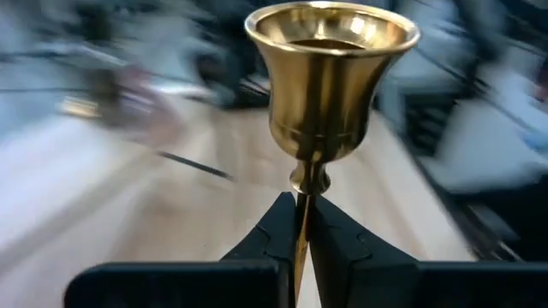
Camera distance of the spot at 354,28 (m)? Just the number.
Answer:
0.088
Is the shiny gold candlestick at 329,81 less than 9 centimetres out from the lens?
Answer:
Yes.
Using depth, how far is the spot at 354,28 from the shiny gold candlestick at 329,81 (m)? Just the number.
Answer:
0.034
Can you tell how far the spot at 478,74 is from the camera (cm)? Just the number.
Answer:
69.8
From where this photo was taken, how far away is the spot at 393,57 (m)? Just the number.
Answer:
0.066
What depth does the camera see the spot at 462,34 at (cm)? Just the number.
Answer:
72.7
